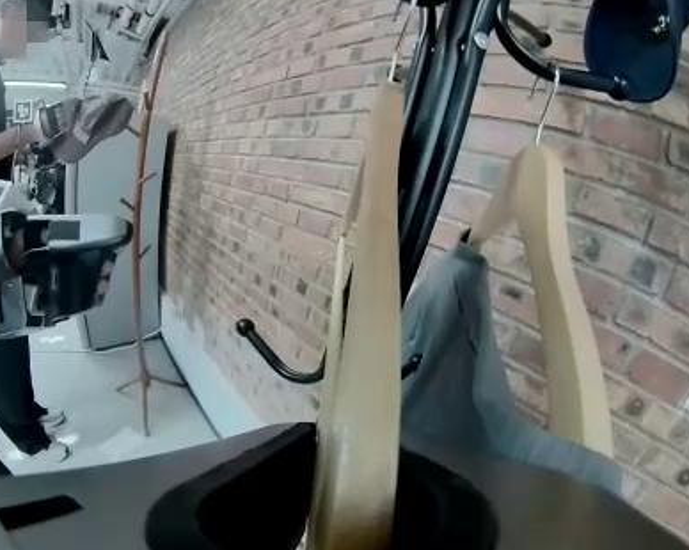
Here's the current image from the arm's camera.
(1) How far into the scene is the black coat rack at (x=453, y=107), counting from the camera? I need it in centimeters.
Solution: Roughly 15.5 cm.
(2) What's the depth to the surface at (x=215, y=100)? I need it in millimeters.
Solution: Roughly 1008 mm.
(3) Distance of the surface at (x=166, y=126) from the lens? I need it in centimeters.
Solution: About 130.5 cm.
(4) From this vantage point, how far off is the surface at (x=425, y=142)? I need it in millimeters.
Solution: 171 mm, roughly.
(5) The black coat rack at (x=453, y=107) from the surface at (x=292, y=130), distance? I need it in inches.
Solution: About 25.6 in.
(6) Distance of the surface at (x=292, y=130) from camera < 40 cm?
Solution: no
